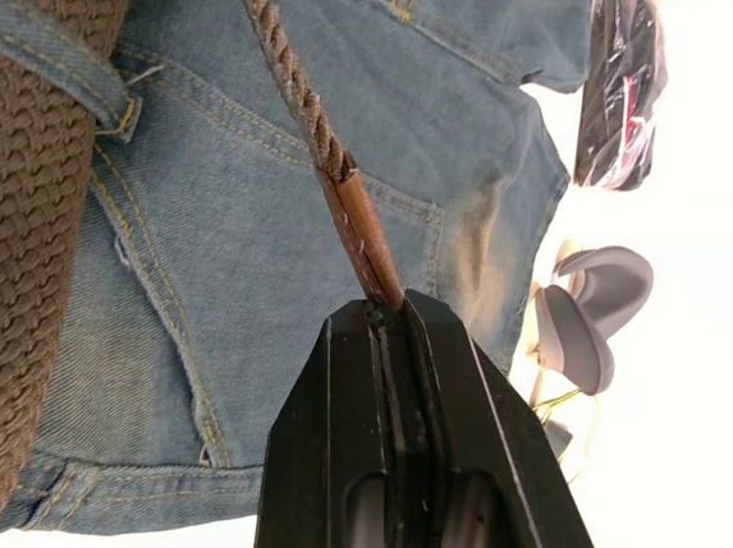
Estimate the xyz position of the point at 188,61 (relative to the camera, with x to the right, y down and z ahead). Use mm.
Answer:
(-60, -71, 165)

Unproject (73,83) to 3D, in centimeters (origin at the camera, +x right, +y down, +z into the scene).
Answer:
(-7.5, -4.9, 12.5)

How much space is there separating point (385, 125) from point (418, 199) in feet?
0.170

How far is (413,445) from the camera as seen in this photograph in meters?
0.061

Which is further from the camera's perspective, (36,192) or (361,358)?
(36,192)

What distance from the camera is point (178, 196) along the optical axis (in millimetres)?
173

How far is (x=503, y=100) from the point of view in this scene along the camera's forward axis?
0.346m

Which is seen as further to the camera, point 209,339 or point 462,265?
point 462,265

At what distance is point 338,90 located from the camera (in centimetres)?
23.2

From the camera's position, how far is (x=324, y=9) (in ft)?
0.703

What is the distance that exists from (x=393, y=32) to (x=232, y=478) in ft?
0.740

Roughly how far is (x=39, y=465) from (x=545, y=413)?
1.698 feet

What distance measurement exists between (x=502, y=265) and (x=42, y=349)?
0.325 meters

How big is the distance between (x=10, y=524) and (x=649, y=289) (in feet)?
1.989

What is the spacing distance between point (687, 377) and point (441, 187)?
1.470 ft

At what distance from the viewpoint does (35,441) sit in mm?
152

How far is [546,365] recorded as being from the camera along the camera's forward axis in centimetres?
53.5

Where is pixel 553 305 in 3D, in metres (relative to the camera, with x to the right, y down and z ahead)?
(0.192, 0.033, 0.515)

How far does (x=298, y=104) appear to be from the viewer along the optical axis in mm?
85

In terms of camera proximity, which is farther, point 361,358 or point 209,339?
point 209,339

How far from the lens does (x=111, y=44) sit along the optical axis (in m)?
0.136

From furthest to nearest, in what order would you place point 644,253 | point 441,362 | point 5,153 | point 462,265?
1. point 644,253
2. point 462,265
3. point 5,153
4. point 441,362

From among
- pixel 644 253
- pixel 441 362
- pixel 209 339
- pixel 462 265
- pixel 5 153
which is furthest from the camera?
pixel 644 253
